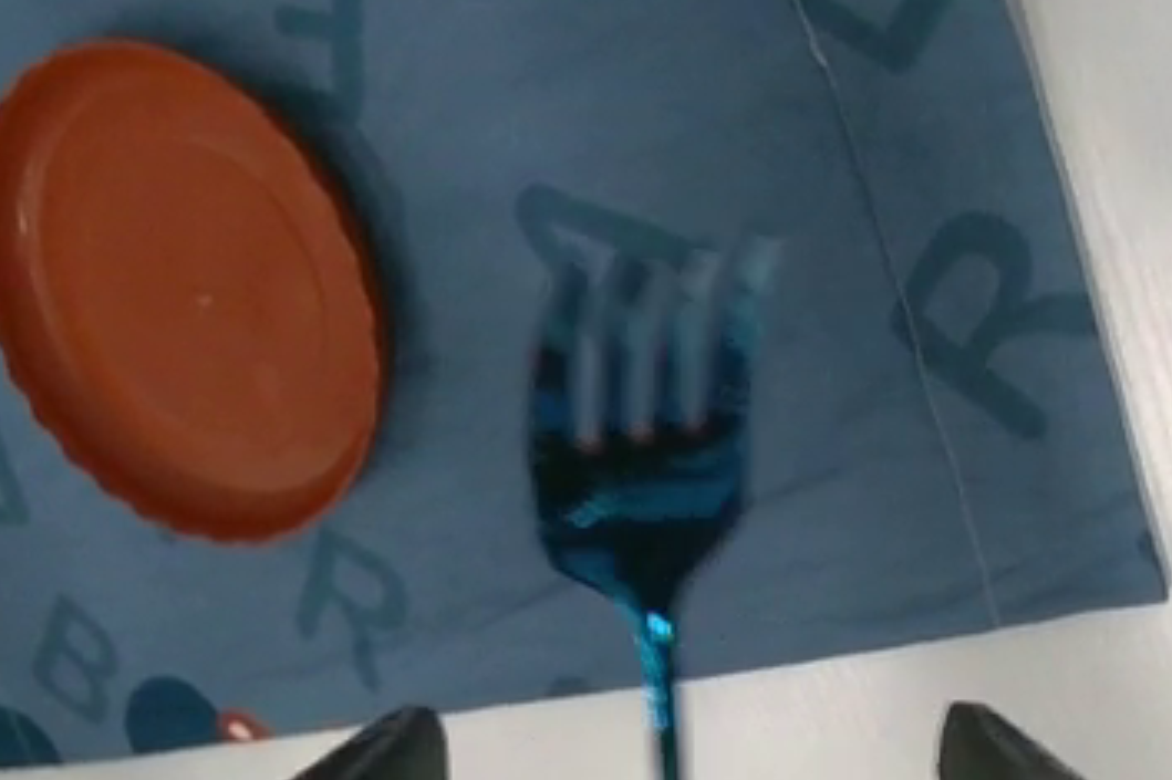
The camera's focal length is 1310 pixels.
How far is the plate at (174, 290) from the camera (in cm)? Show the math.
True size ≈ 17.4 cm
Edge pixels: (38, 65), (315, 515)
Size in pixels = √((315 - 38)² + (515 - 65)²) = 528 px
Depth = focal length × true size / size in pixels = 1310 × 17.4 / 528 = 43.2 cm
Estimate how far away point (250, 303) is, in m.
0.450
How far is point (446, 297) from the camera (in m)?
0.418
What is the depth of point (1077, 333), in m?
0.340
